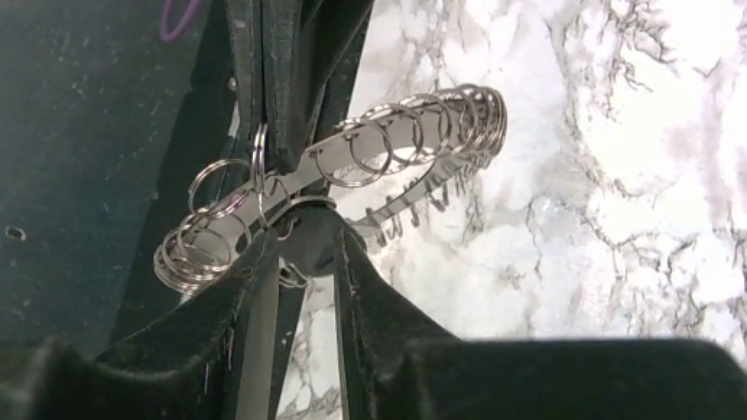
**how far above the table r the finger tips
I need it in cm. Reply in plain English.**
The tips are 26.0 cm up.

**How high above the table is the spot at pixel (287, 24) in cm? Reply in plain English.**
Its height is 29.0 cm.

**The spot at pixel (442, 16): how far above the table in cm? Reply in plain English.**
It's 0.0 cm up.

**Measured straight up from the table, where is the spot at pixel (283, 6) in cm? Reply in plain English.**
Its height is 29.3 cm.

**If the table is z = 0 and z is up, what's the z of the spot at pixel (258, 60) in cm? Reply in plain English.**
It's 28.6 cm up.

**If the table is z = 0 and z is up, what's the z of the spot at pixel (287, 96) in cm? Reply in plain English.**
It's 28.0 cm up.

